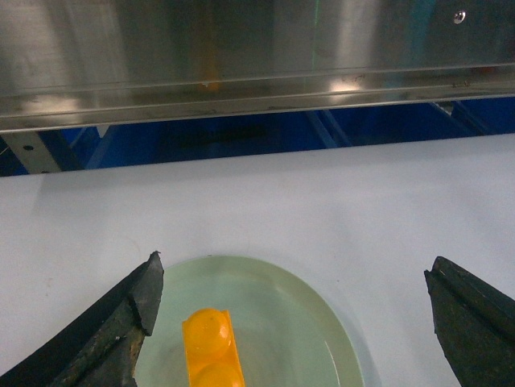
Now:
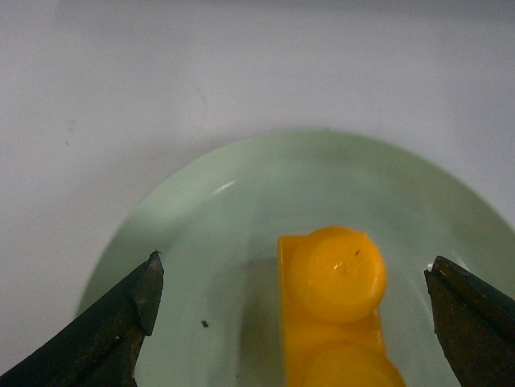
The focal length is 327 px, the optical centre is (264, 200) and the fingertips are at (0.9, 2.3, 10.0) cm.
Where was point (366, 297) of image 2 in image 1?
[217, 338]
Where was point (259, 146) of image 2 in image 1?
[174, 272]
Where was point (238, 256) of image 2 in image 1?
[167, 344]
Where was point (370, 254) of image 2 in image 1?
[217, 317]
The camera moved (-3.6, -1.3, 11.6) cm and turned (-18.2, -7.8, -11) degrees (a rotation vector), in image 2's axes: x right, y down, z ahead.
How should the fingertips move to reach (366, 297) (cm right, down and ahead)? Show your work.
Match in image 1: (217, 338)
Lens distortion: small
Corrected for the turn = (217, 338) rotated by (18.2, 7.8, 11) degrees = (250, 220)
Disparity in x = 250 - 366 = -116 px
Pixels from centre = 250 - 264 = -14 px
Depth = (focal length * move right - pixels from centre * move ahead) / disparity = (327 * (-3.6) - (-14) * 11.6) / (-116) = (-1177.2 - (-162.4)) / (-116) = -1014.8 / (-116) = 8.7 cm
Right of the camera = (x - centre x) * depth / focal length = (366 - 264) * 8.7 / 327 = 2.7 cm
Down from the camera = (y - centre y) * depth / focal length = (297 - 200) * 8.7 / 327 = 2.6 cm
Offset = (right, down, depth) - fingertips = (2.7, 2.6, 8.7) - (0.9, 2.3, 10.0) = (1.8, 0.3, -1.3) cm
Is that point where the fingertips would close? yes
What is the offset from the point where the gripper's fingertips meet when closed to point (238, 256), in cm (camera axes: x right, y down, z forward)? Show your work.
Match in image 1: (167, 344)
Lens distortion: small
Corrected for the turn = (167, 344) rotated by (18.2, 7.8, 11) degrees = (206, 215)
Disparity in y = 215 - 256 = -41 px
Pixels from centre = 215 - 200 = 15 px
Depth = (focal length * move down - pixels from centre * move ahead) / disparity = (327 * (-1.3) - 15 * 11.6) / (-41) = (-425.1 - 174) / (-41) = -599.1 / (-41) = 14.6 cm
Right of the camera = (x - centre x) * depth / focal length = (238 - 264) * 14.6 / 327 = -1.2 cm
Down from the camera = (y - centre y) * depth / focal length = (256 - 200) * 14.6 / 327 = 2.5 cm
Offset = (right, down, depth) - fingertips = (-1.2, 2.5, 14.6) - (0.9, 2.3, 10.0) = (-2.1, 0.2, 4.6) cm
Is that point where the fingertips would close? no
